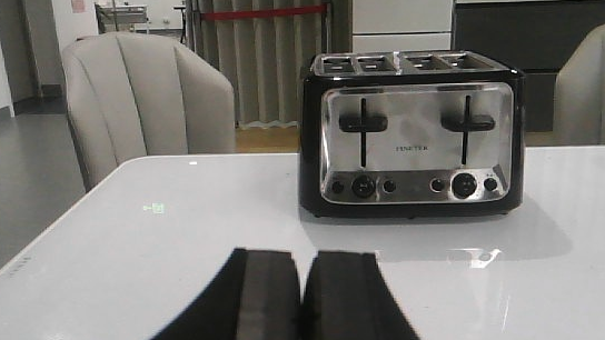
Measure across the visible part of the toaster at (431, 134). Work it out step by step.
Real size ≈ 24.8 cm
Edges: (300, 134), (522, 134)
Apparent size = 522 - 300 = 222 px
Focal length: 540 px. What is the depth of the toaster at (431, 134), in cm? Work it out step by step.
Distance from the camera = focal length * real size / apparent size = 540 * 24.8 / 222 = 60.3 cm
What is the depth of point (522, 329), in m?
0.43
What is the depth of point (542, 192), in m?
0.72
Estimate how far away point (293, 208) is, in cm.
69.3
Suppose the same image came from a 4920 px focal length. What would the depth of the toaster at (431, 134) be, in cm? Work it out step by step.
Distance from the camera = focal length * real size / apparent size = 4920 * 24.8 / 222 = 549.6 cm
